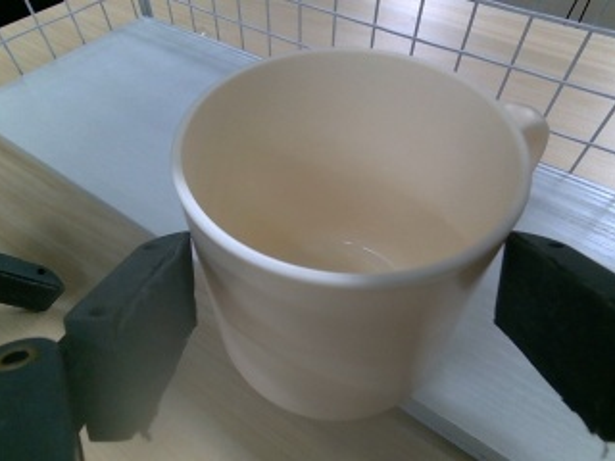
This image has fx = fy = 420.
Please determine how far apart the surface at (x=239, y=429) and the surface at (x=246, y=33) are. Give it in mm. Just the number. 299
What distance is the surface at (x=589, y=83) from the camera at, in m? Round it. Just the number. 0.30
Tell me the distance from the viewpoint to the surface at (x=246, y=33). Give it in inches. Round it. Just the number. 13
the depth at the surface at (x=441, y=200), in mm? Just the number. 126
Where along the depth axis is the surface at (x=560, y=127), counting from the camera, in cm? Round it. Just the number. 27
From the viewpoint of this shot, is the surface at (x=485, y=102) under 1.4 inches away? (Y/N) N
